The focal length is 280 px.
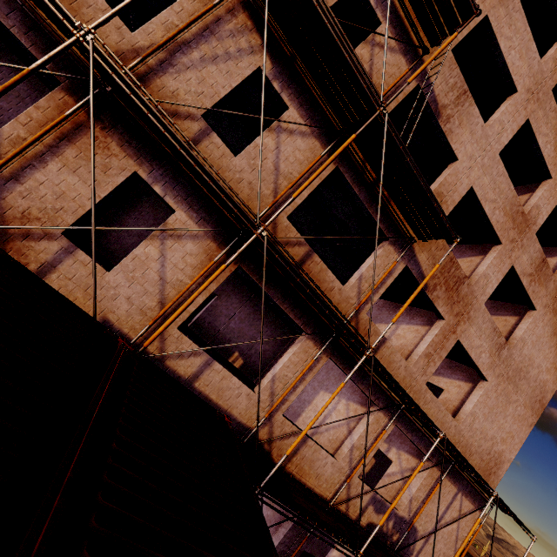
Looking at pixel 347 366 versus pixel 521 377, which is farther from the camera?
pixel 521 377

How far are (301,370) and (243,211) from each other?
509cm

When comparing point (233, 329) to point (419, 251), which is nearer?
point (419, 251)

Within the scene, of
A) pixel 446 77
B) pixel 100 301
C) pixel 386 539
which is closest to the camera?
pixel 100 301

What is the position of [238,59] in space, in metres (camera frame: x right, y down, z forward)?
(-0.95, -5.26, 6.69)

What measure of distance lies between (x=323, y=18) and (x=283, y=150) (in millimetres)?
2641

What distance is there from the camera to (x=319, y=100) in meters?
7.55

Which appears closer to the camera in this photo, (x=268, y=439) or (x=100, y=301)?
(x=100, y=301)

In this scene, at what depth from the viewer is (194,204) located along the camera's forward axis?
6.66 meters

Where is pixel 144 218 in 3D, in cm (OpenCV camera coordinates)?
(-645, -288, 1344)

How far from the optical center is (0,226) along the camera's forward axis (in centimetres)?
527

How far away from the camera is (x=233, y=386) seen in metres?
7.50

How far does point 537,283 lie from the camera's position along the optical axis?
12.1 meters

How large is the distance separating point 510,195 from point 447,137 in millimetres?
3949

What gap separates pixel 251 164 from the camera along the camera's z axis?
706 cm

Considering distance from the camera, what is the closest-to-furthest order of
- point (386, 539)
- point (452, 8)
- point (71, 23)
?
point (71, 23) → point (452, 8) → point (386, 539)

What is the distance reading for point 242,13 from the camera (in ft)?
21.7

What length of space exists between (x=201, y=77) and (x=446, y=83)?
311 inches

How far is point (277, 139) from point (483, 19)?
362 inches

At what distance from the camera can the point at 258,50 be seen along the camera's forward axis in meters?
6.83

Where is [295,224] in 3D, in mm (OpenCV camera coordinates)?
(903, -2848, 14820)

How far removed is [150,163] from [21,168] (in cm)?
233

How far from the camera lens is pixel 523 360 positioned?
1230cm
